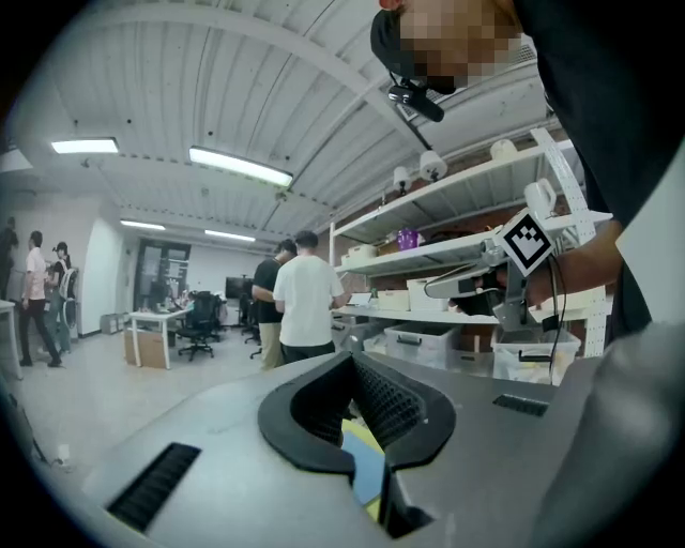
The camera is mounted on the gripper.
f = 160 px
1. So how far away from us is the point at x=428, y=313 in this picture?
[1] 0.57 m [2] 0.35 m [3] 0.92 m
[3]
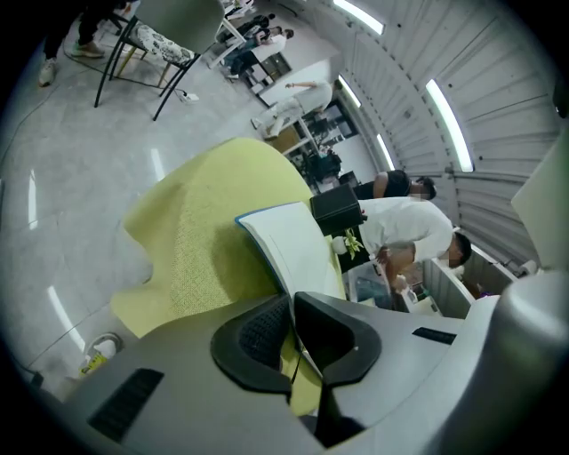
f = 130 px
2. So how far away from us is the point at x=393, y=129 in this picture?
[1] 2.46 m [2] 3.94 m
[1]
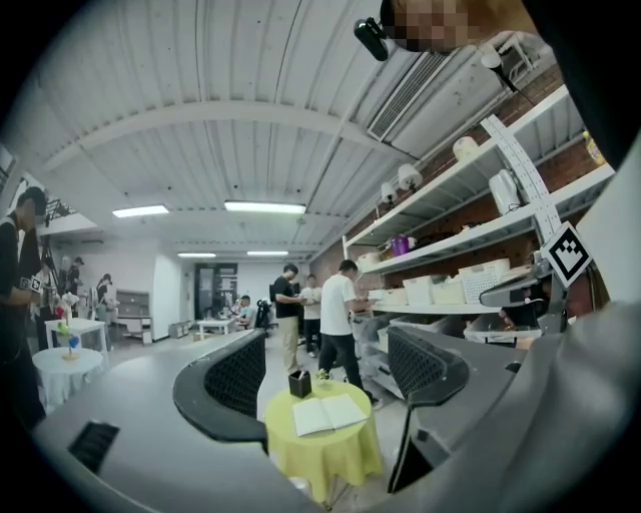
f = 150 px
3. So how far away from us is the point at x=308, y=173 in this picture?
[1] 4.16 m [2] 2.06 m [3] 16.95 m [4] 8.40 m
[2]
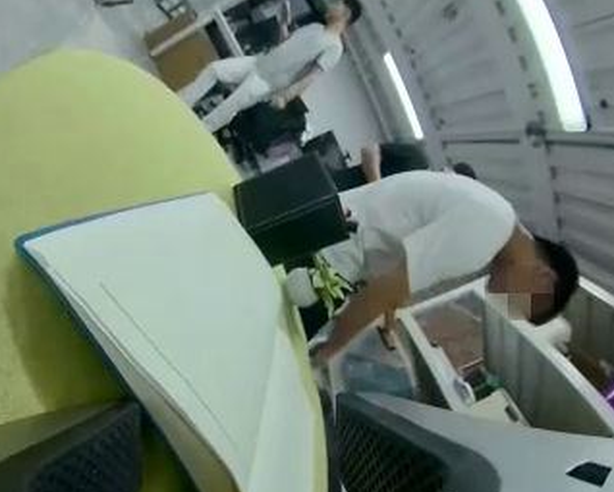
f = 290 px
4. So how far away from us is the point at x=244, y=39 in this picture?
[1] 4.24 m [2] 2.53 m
[2]
